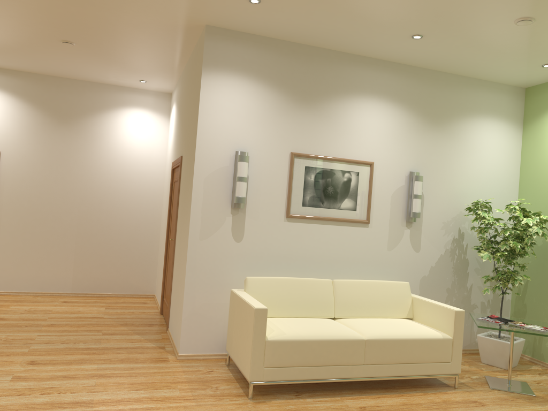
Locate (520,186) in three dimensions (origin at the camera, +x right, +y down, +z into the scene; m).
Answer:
(3.11, -0.24, 5.99)

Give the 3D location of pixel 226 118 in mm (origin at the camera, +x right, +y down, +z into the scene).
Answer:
(-482, -886, 4834)

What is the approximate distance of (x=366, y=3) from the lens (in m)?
4.03

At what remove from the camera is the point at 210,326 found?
4797 mm

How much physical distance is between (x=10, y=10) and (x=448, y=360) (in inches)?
216

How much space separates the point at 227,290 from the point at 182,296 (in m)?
0.45

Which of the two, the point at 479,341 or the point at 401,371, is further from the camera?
the point at 479,341

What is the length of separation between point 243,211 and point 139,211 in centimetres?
333

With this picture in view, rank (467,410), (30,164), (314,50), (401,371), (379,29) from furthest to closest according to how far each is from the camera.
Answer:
(30,164) > (314,50) > (379,29) > (401,371) > (467,410)

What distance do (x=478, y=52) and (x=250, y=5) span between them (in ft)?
8.05

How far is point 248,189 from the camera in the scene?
491 cm

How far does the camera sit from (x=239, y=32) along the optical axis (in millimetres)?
4867

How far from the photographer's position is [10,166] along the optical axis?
707 cm

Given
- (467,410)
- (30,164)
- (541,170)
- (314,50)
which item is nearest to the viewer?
(467,410)

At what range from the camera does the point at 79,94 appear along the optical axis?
7.36 m

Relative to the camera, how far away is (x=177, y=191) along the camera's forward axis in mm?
5950

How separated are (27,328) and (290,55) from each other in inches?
166

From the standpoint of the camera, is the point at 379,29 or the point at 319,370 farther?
the point at 379,29

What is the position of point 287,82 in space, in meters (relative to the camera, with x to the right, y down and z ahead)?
(0.14, -1.30, 5.03)

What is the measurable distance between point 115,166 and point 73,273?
70.6 inches

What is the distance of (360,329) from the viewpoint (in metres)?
4.38

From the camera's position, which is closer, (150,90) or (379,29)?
(379,29)

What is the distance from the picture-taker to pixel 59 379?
13.0 ft
